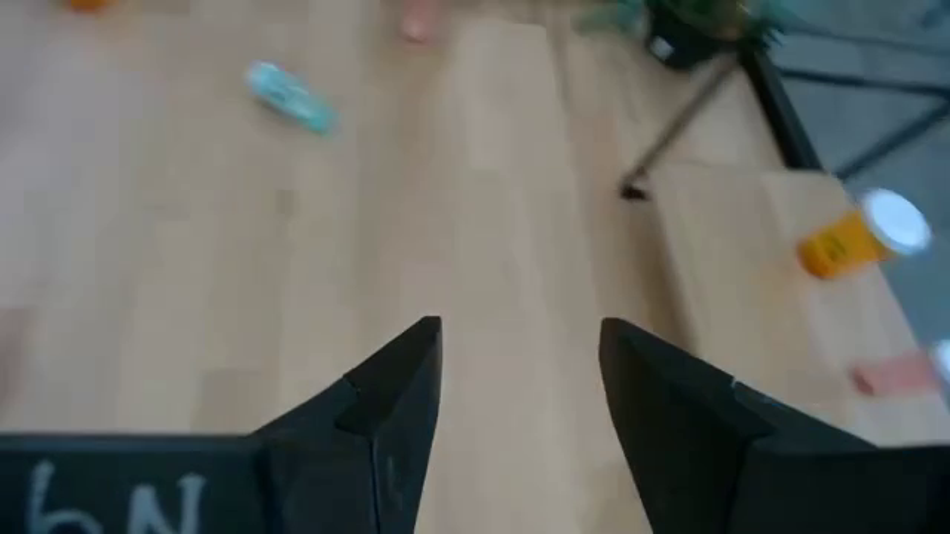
Distance from the fingertips to the white cap seen at <898, 227>: 0.355 m.
